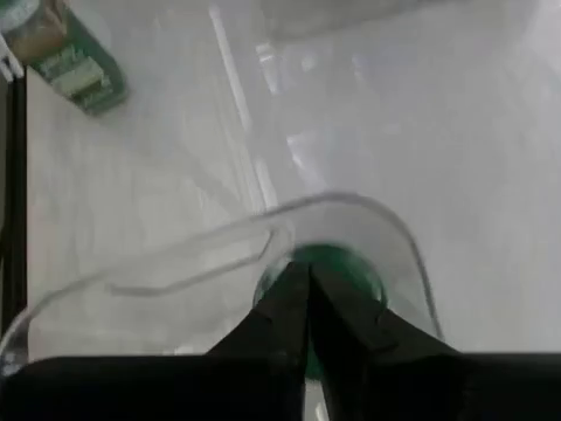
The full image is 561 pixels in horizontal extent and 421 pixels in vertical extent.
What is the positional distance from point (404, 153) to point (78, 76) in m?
0.245

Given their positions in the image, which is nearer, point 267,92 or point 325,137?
point 325,137

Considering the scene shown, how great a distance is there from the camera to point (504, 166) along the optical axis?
0.771ft

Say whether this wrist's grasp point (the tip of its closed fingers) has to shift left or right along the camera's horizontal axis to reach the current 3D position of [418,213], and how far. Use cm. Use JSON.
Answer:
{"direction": "right", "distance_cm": 7.7}

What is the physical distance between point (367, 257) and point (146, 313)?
0.494 feet

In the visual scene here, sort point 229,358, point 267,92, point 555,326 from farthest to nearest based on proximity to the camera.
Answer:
point 267,92 → point 555,326 → point 229,358

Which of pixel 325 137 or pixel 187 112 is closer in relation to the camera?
pixel 325 137

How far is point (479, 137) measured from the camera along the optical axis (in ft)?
0.804

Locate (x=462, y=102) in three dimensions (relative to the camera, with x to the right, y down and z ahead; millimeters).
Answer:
(122, -72, 256)

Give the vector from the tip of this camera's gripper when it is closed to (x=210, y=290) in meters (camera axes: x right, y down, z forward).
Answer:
(-0.055, 0.033, 0.140)

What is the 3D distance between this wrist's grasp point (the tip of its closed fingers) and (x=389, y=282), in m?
0.132

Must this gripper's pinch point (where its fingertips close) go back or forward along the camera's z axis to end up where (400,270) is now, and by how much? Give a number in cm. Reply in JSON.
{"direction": "forward", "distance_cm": 11.8}

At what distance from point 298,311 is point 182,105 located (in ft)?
0.890

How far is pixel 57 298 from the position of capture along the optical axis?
0.274 metres

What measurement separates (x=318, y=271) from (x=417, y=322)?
0.146 meters

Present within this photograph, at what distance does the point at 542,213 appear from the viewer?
0.221 meters

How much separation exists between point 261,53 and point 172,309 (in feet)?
0.689

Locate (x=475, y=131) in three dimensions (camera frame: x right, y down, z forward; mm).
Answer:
(126, -51, 247)

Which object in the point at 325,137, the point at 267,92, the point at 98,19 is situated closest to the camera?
the point at 325,137

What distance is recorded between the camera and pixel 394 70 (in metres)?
0.276

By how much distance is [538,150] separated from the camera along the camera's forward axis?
0.234 m

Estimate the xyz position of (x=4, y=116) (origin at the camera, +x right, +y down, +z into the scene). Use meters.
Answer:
(-0.276, -0.094, 0.372)

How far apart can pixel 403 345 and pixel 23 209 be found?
342 mm

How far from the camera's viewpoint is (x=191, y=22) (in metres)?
0.341

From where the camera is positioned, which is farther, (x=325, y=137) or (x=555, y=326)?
(x=325, y=137)

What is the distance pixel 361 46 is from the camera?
290mm

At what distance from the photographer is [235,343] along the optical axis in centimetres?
6.1
